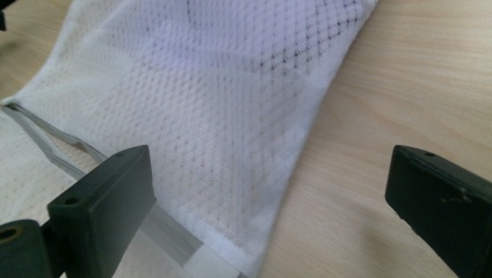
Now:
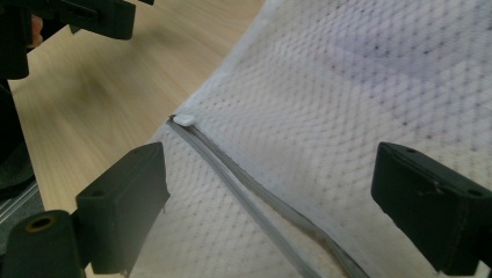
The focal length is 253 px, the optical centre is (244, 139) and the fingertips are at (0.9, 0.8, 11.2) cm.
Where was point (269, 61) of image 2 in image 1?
[79, 51]
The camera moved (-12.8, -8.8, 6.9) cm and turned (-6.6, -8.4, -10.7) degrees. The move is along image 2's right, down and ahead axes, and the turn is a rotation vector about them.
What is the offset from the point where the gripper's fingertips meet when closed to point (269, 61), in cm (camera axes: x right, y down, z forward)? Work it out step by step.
Same point in image 1: (79, 51)
Lens distortion: small
Corrected for the turn = (79, 51) rotated by (6.6, 8.4, 10.7) degrees = (141, 0)
Disparity in x = 141 - 269 = -128 px
Pixels from centre = 141 - 244 = -103 px
Depth = (focal length * move right - pixels from centre * move ahead) / disparity = (253 * (-12.8) - (-103) * 6.9) / (-128) = (-3238.4 - (-710.7)) / (-128) = -2527.7 / (-128) = 19.7 cm
Right of the camera = (x - centre x) * depth / focal length = (269 - 244) * 19.7 / 253 = 1.9 cm
Down from the camera = (y - centre y) * depth / focal length = (61 - 139) * 19.7 / 253 = -6.1 cm
From the fingertips = (right, down, depth) - fingertips = (1.9, -6.1, 19.7) - (0.9, 0.8, 11.2) = (1.0, -6.9, 8.5) cm
Between the fingers? no
